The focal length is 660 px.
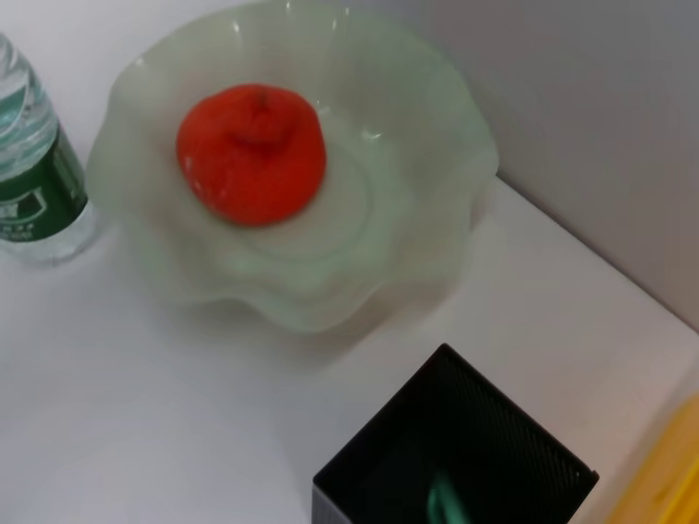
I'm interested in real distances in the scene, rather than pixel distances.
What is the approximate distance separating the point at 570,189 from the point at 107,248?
0.273 meters

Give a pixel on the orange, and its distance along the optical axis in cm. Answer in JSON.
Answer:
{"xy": [251, 153], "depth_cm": 35.9}

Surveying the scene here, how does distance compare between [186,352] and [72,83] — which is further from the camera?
[72,83]

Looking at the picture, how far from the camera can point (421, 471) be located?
23.5cm

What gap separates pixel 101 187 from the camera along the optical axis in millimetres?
347

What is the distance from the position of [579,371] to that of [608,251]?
7.8 centimetres

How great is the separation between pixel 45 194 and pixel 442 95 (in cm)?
22.7

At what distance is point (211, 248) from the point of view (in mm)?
385

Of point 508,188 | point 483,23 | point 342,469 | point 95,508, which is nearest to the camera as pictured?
point 342,469

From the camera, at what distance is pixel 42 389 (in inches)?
13.63

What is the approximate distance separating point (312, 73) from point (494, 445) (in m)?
0.281

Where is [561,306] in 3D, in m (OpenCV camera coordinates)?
(0.119, 0.025, 0.386)

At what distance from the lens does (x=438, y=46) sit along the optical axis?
0.406 m

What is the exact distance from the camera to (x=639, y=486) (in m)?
0.320

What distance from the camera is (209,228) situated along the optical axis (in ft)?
1.281

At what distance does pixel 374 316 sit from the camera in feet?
1.235

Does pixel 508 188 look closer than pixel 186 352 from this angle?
No

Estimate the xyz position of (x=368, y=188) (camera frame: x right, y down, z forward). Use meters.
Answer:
(0.007, -0.047, 0.412)
